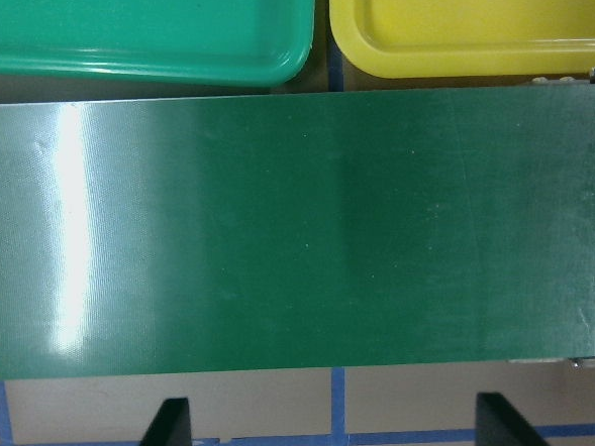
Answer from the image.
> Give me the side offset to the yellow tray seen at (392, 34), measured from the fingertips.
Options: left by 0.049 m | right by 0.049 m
right by 0.049 m
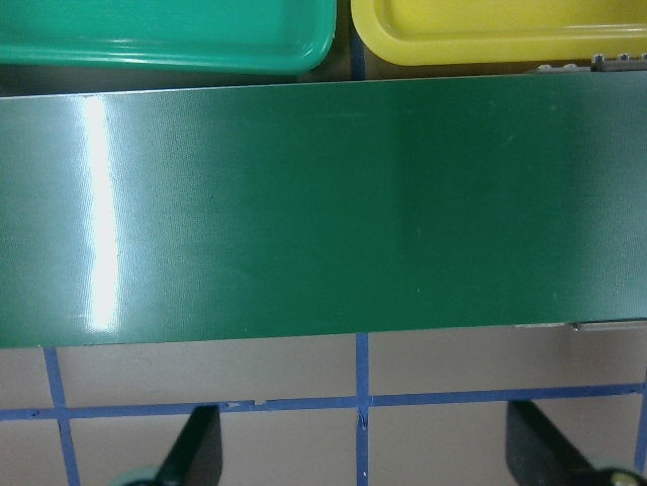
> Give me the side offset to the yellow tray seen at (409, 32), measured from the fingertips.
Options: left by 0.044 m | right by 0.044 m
right by 0.044 m
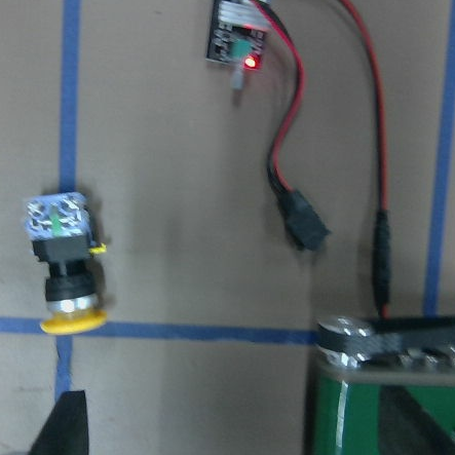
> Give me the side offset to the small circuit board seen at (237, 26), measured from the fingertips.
Right by 0.014 m.
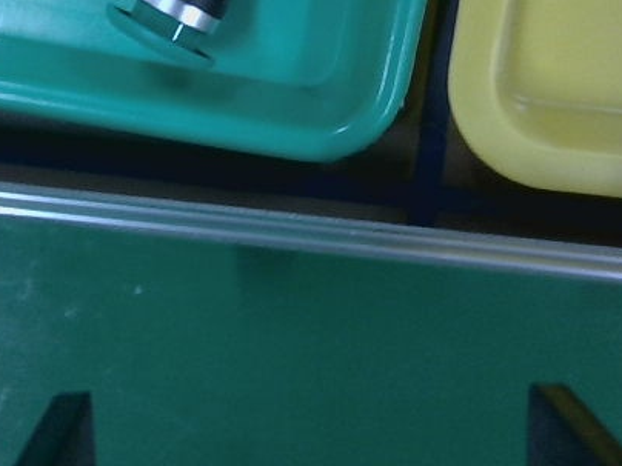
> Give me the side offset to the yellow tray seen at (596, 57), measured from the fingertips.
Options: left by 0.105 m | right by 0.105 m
right by 0.105 m
